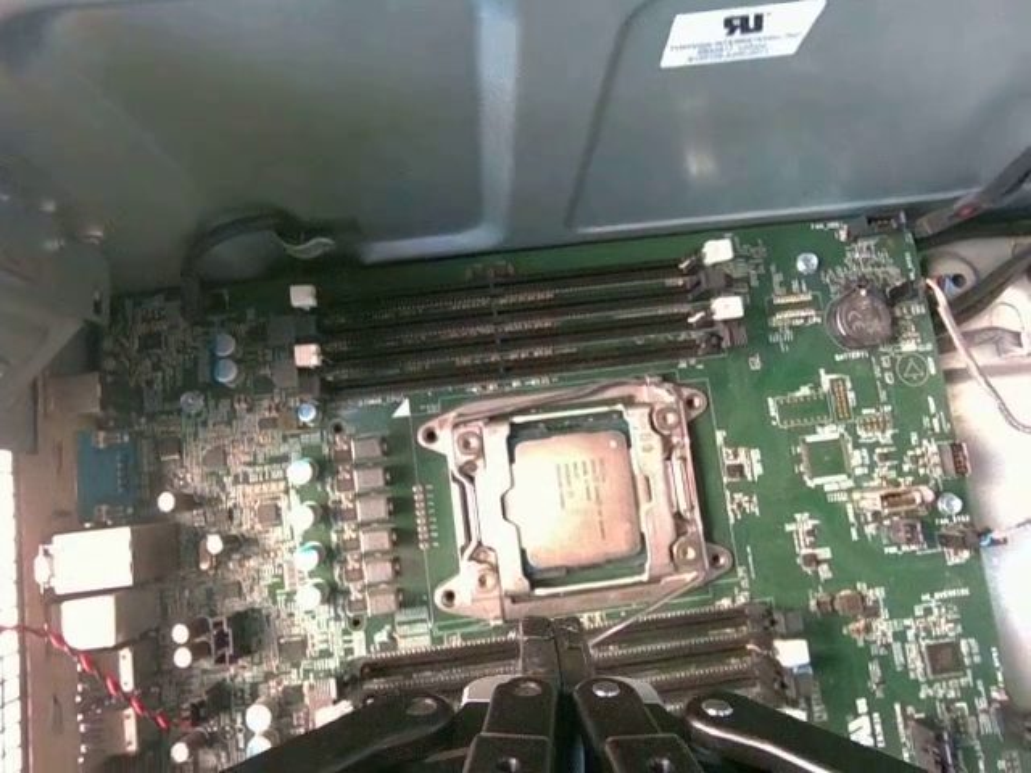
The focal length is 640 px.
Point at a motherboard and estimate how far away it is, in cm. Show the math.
Pixel: (366, 467)
Edge pixels: (79, 496), (967, 496)
Size in pixels = 967 - 79 = 888 px
Physical size: about 30.8 cm
Distance from the camera = focal length * physical size / size in pixels = 640 * 30.8 / 888 = 22.2 cm
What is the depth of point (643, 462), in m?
0.22
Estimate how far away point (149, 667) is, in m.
0.20
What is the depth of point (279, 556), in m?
0.22
